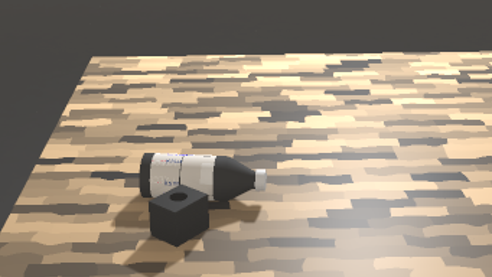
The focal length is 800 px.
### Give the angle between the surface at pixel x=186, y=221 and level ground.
90 degrees

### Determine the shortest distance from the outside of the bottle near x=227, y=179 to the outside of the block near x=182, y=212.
1 inch

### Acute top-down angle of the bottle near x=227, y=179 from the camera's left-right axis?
7 degrees

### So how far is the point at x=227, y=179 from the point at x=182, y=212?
4 inches

